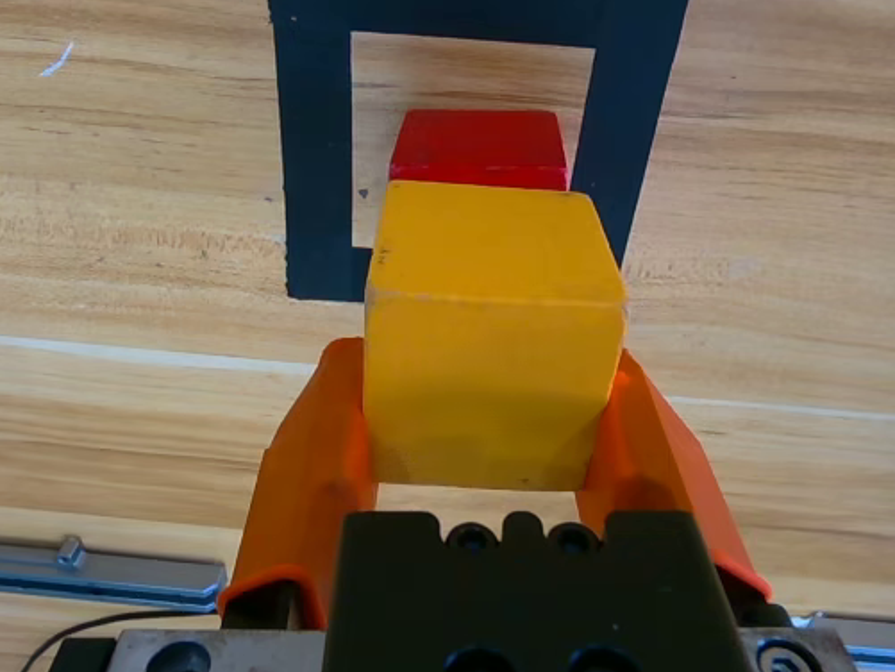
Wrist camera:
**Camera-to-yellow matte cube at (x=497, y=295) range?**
110 millimetres

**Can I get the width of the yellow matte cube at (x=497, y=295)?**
42 millimetres

